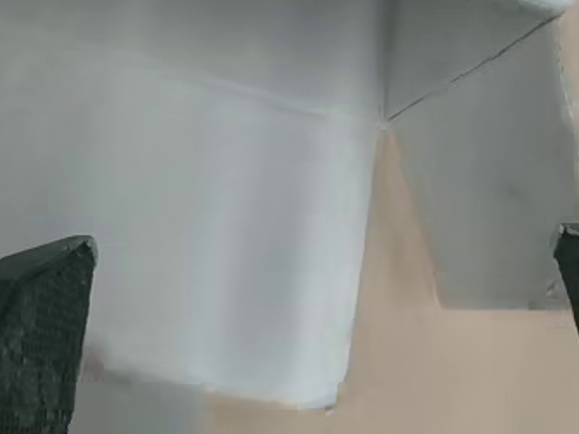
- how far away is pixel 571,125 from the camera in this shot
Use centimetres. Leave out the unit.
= 12.7
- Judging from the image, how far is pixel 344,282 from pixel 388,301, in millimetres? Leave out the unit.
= 14
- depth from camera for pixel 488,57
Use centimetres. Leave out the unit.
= 14.4
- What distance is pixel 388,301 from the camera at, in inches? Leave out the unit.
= 7.3
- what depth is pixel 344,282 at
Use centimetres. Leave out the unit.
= 18.1
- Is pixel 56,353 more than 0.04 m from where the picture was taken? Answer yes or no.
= Yes.
